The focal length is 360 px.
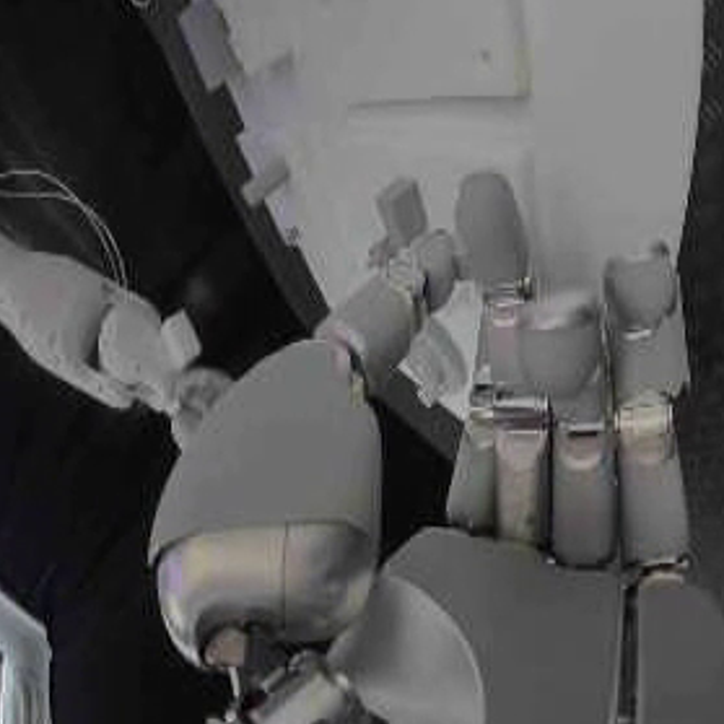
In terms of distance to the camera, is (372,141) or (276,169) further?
(276,169)

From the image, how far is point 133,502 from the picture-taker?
1307 mm

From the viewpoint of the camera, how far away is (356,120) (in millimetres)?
172

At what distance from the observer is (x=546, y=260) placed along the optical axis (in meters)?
0.123

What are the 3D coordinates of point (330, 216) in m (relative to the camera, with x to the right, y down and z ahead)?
(-0.026, -0.089, 0.266)

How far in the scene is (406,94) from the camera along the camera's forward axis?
0.122 meters

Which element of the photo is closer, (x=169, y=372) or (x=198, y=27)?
(x=198, y=27)

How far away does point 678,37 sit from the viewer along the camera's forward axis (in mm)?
45

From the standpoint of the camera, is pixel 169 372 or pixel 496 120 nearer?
pixel 496 120

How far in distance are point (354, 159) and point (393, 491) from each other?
0.745 m

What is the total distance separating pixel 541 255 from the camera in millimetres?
124

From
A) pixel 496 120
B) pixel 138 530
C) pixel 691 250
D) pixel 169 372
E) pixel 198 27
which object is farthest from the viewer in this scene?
pixel 138 530

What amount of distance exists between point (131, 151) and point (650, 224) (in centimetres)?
79.7

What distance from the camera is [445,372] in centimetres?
23.9

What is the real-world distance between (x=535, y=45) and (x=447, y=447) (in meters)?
0.391

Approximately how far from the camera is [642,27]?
0.050m

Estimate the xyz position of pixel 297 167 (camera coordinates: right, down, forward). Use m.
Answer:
(-0.051, -0.112, 0.245)

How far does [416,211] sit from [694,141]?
11.6 centimetres

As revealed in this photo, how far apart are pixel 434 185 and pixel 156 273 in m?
0.762

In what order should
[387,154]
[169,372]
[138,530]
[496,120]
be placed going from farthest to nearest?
[138,530] → [169,372] → [387,154] → [496,120]

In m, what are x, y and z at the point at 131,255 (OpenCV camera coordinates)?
(-0.499, -0.167, 0.671)

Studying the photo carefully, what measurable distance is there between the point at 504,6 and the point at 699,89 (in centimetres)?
5.5

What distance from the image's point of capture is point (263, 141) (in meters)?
0.273
